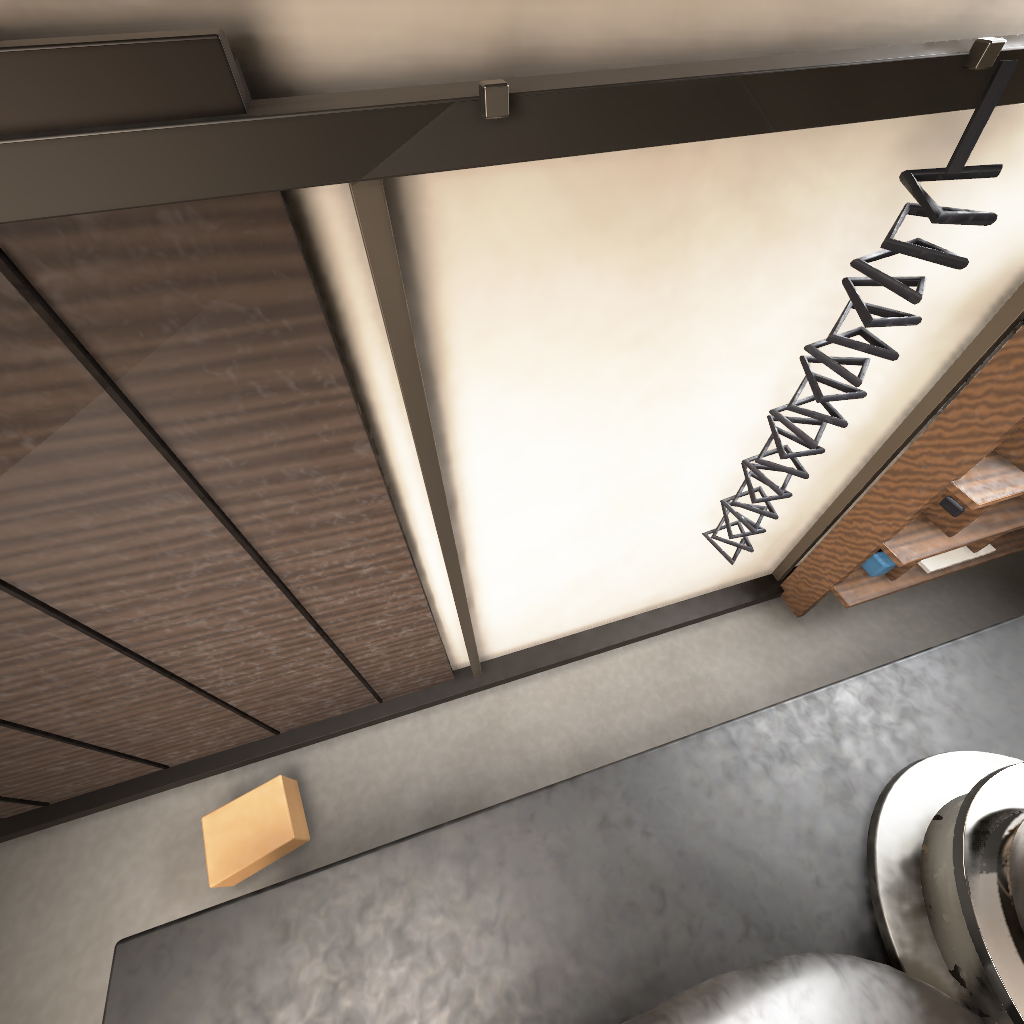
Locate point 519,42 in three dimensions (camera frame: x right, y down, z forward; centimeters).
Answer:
(1.1, -70.2, 68.3)

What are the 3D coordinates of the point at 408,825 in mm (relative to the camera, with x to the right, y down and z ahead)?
(-489, 1481, 2158)

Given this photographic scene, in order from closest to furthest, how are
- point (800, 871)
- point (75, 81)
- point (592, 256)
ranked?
point (75, 81) → point (592, 256) → point (800, 871)

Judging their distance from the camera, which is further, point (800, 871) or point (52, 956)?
point (52, 956)

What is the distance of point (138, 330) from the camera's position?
0.766 m

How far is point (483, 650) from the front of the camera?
2.468 meters

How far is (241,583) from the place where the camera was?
4.413 ft

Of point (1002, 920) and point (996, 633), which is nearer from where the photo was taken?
point (1002, 920)

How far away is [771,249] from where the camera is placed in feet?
3.561

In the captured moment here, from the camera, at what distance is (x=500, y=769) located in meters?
2.294

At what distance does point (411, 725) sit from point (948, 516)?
278.1 cm

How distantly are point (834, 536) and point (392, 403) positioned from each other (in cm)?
233.2

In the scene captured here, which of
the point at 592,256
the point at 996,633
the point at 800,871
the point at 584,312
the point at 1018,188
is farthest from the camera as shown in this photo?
the point at 996,633

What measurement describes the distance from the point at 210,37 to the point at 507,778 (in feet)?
8.456

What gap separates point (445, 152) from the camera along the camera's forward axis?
652 mm

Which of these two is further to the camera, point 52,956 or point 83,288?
point 52,956

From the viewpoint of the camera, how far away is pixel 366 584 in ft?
5.056

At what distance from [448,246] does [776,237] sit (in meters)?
0.774

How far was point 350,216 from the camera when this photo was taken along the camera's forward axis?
0.787m

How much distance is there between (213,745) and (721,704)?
101.82 inches

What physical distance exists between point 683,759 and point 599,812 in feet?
1.155

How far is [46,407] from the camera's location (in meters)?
0.816

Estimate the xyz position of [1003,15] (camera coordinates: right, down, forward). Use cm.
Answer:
(91.3, -92.2, 84.9)
